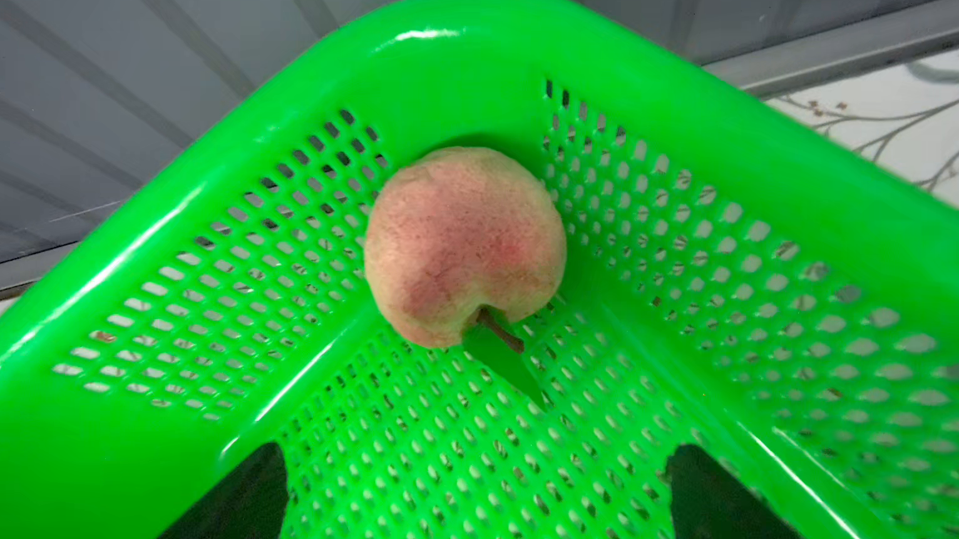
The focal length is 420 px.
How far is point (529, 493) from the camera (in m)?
0.155
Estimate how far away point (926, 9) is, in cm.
21.1
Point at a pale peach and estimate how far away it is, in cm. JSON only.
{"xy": [464, 244], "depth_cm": 13.0}
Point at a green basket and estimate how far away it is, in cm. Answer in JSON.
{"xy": [96, 414], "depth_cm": 14.7}
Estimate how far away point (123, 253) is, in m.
0.129
